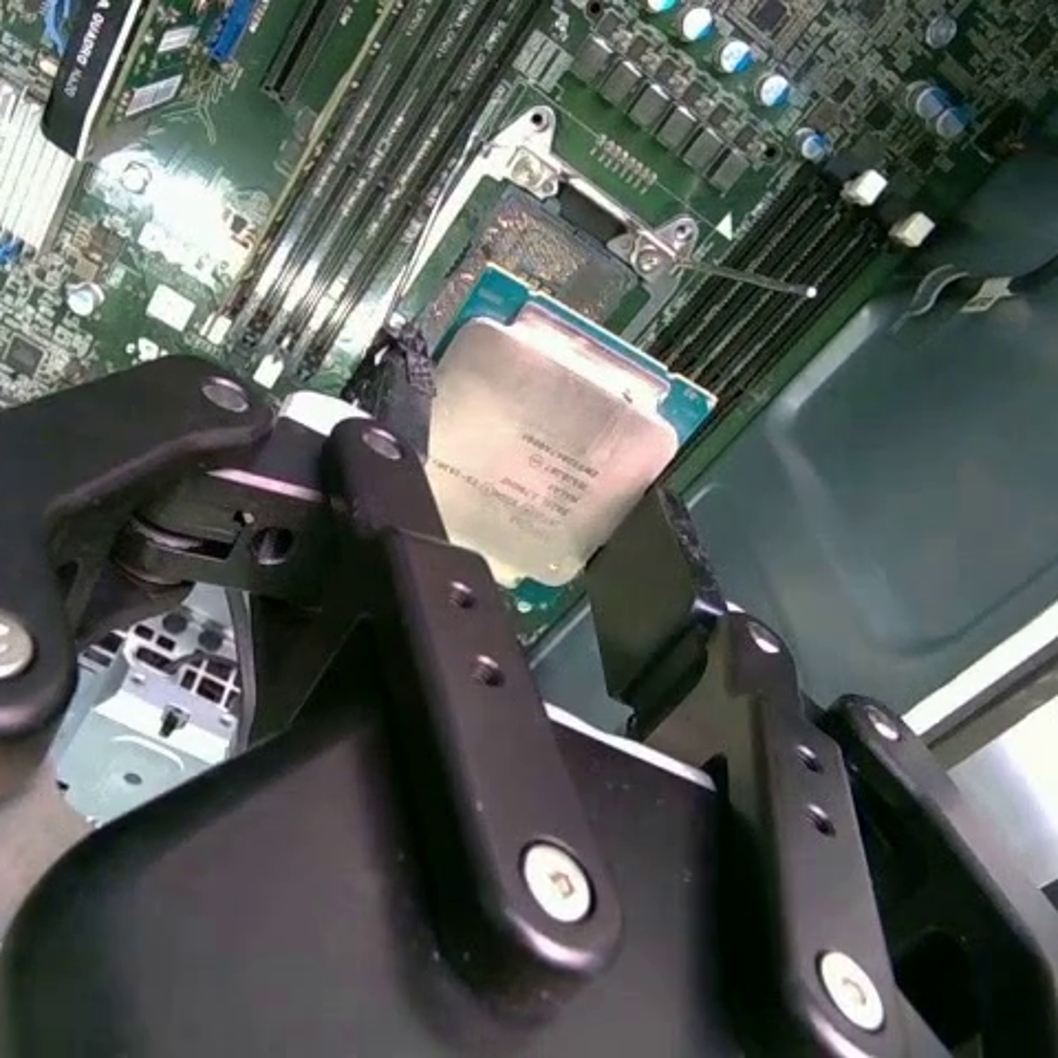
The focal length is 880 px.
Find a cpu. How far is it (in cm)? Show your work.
Pixel: (541, 452)
Edges: (433, 378), (634, 505)
Size in the image = sqrt((634 - 433)^2 + (505 - 378)^2) = 238 px
Actual size: about 4.3 cm
Distance = focal length * actual size / size in the image = 880 * 4.3 / 238 = 15.9 cm
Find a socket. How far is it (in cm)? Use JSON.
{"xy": [563, 232], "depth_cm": 27.0}
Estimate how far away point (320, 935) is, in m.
0.061
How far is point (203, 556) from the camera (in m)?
0.105
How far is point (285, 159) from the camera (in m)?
0.263
